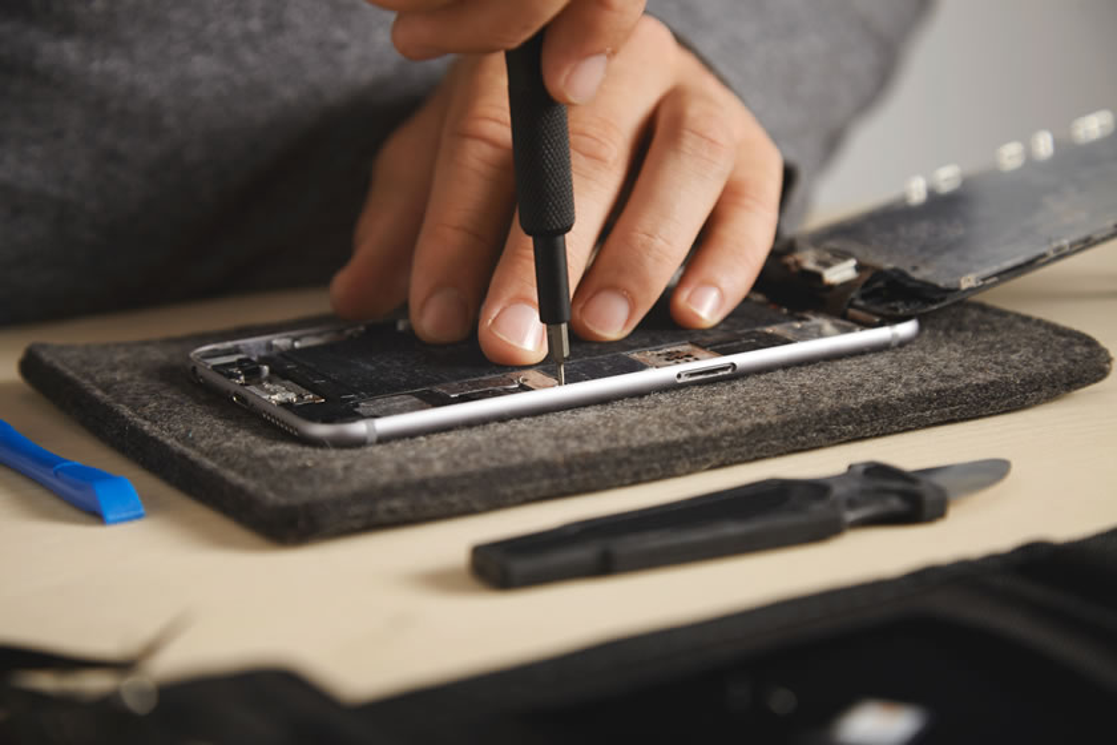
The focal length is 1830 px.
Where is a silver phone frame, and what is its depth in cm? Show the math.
Position in the image: (547, 398)
Edges: (201, 382), (914, 334)
Span in pixels = √((914 - 201)² + (382 - 334)²) = 715 px
Actual span ≈ 14.9 cm
Depth = focal length · actual span / span in pixels = 1830 · 14.9 / 715 = 38.1 cm
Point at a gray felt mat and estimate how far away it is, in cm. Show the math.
Position in the image: (548, 446)
Edges: (29, 382), (1107, 366)
Span in pixels = √((1107 - 29)² + (382 - 366)²) = 1078 px
Actual span ≈ 21.9 cm
Depth = focal length · actual span / span in pixels = 1830 · 21.9 / 1078 = 37.2 cm
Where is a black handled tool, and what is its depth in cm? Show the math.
Position in the image: (732, 523)
Edges: (472, 567), (1007, 471)
Span in pixels = √((1007 - 472)² + (567 - 471)²) = 544 px
Actual span ≈ 9.7 cm
Depth = focal length · actual span / span in pixels = 1830 · 9.7 / 544 = 32.6 cm
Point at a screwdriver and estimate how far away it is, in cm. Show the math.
Position in the image: (544, 190)
Edges: (528, 41), (563, 382)
Span in pixels = √((563 - 528)² + (382 - 41)²) = 343 px
Actual span ≈ 7.3 cm
Depth = focal length · actual span / span in pixels = 1830 · 7.3 / 343 = 38.9 cm
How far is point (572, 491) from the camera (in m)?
0.352
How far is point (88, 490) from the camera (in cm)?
35.9
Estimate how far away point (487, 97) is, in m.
0.475
